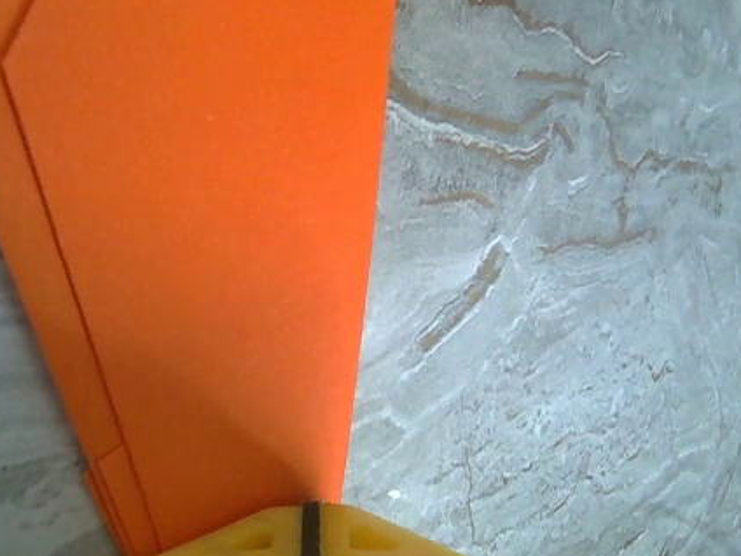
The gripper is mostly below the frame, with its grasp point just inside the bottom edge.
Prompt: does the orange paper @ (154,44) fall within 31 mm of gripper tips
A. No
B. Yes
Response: A.

